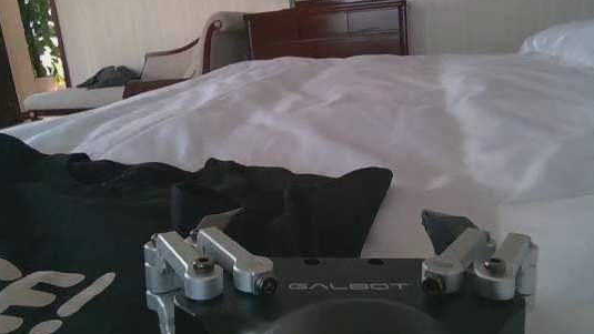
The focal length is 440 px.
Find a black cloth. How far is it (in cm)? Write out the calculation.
Pixel: (113, 76)
Edge pixels: (88, 79), (137, 73)
Size in pixels = √((137 − 88)² + (79 − 73)²) = 49 px
True size ≈ 42.6 cm
Distance = focal length × true size / size in pixels = 440 × 42.6 / 49 = 382.5 cm
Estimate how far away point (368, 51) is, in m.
3.041
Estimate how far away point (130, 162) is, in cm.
46.8
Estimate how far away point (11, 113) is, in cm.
455.8
